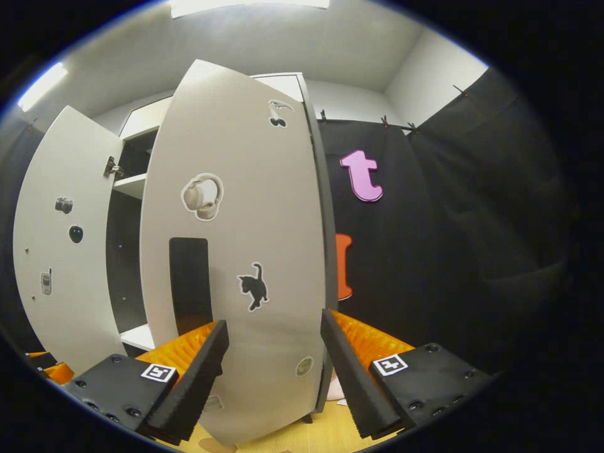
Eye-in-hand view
the spot at (380, 351) camera range: 8.2 cm
which nearer the spot at (190, 352) vs the spot at (129, 292): the spot at (190, 352)
distance between the spot at (347, 87) and the spot at (190, 352): 200.3 cm
the spot at (391, 201) depth (from camera): 78.8 cm
distance camera to the spot at (328, 233): 32.8 cm
